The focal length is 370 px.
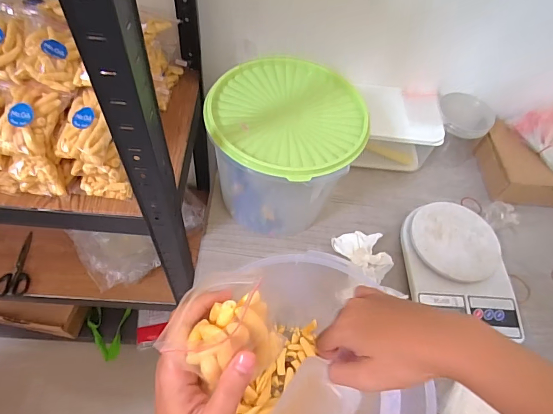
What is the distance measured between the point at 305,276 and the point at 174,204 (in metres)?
0.205

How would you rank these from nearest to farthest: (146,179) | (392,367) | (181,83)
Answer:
(392,367), (146,179), (181,83)

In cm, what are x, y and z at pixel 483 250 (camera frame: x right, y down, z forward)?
(31.7, 6.6, 57.8)

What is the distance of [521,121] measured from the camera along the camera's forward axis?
2.241 feet

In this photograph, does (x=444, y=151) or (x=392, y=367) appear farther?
(x=444, y=151)

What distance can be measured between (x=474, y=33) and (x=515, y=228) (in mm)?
1026

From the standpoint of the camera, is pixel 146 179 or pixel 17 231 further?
pixel 17 231

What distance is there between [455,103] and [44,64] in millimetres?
669

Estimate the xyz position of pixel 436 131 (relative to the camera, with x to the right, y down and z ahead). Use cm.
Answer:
(26.6, -12.6, 62.4)

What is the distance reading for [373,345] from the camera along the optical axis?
266 mm

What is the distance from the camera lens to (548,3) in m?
1.164

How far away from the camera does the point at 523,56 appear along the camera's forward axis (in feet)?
4.208

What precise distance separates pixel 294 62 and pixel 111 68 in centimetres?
30.9

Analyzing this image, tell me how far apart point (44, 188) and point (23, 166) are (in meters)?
0.046

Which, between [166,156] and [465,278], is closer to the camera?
[166,156]

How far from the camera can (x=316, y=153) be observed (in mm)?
444

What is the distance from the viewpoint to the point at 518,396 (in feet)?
0.780

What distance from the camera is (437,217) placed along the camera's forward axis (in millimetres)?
594

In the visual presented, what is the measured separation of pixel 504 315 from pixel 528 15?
3.785 ft

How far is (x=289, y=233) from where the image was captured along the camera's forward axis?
58.7 cm

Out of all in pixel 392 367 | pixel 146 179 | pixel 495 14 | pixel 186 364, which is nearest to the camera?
pixel 186 364

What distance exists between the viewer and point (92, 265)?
75.3 centimetres

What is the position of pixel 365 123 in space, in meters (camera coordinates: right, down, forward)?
(0.112, -0.105, 0.468)
